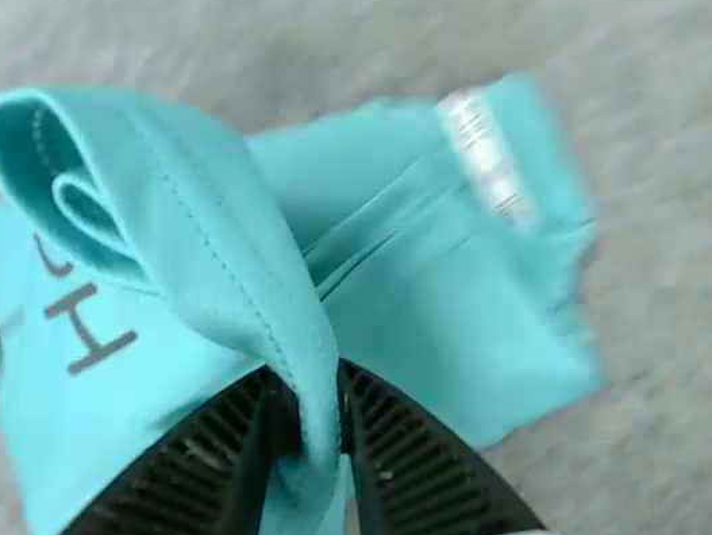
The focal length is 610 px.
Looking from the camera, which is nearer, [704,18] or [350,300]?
[350,300]

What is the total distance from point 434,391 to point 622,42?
0.164 meters

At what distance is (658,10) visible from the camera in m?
0.265

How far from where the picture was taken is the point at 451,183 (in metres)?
0.234

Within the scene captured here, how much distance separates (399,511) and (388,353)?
12.8cm

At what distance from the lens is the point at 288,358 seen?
0.119 meters

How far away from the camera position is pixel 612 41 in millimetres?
259

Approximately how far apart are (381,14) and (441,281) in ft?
0.356

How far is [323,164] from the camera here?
8.89 inches

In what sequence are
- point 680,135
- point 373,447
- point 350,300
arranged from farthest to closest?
point 680,135 > point 350,300 > point 373,447

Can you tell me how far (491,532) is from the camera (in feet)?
0.272

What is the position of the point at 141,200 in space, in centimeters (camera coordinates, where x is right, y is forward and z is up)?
(-4.0, 11.3, 1.2)

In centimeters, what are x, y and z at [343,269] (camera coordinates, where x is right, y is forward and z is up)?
(-0.4, 22.2, -0.1)

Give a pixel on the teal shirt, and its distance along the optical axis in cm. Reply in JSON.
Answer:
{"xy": [461, 296], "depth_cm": 22.8}

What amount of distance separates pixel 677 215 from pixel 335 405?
193 mm

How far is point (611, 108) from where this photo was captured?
25.5cm

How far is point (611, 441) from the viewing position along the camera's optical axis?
0.236 metres

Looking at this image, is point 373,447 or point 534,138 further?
point 534,138
